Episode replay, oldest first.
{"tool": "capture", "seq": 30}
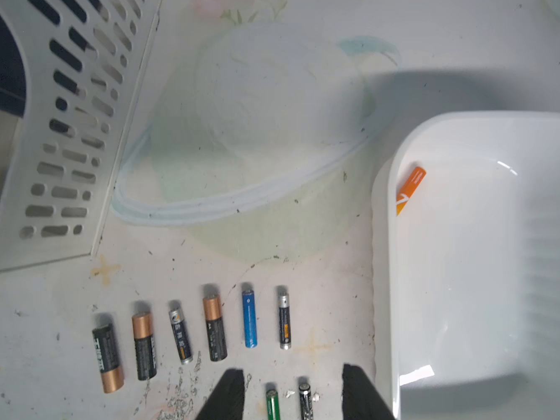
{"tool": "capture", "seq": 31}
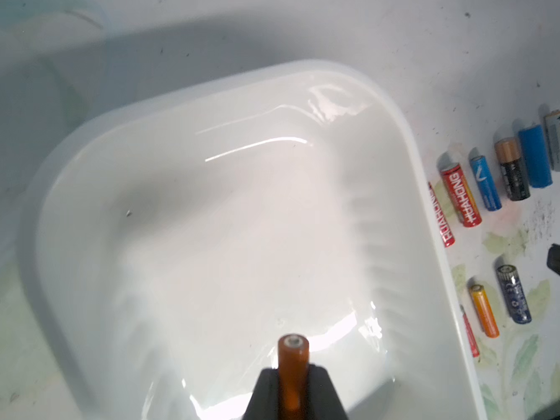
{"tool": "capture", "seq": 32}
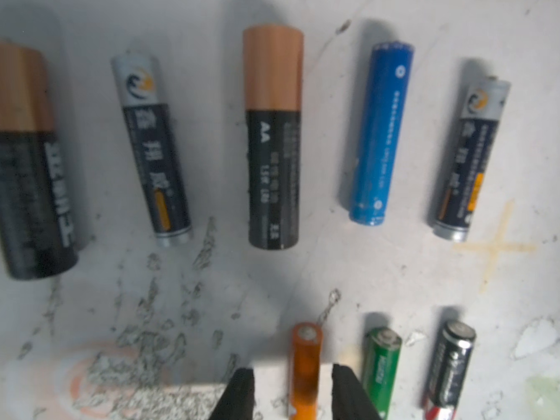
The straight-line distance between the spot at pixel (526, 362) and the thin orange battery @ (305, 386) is ten centimetres.
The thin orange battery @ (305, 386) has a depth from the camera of nine centimetres.
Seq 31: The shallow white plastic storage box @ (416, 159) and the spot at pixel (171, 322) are fifteen centimetres apart.
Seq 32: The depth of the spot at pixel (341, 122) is eight centimetres.
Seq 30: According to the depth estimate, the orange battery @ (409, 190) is twenty-three centimetres from the camera.
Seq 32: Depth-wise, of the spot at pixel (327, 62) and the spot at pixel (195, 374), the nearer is the spot at pixel (327, 62).
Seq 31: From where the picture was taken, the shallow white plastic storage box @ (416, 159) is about thirteen centimetres away.
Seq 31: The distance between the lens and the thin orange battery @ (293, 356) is eight centimetres.
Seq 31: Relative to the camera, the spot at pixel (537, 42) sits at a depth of twenty-two centimetres.
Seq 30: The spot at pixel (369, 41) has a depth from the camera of twenty-four centimetres.
